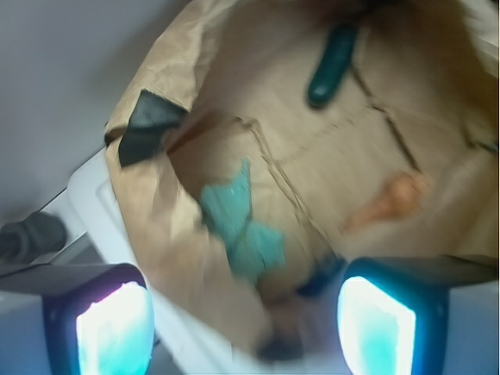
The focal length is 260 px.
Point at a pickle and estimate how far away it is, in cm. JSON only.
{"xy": [331, 65], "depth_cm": 19.5}
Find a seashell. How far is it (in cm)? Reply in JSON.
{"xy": [387, 201], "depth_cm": 19.7}
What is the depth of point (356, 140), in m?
0.210
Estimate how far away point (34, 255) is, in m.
0.213
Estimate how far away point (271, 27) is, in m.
0.197
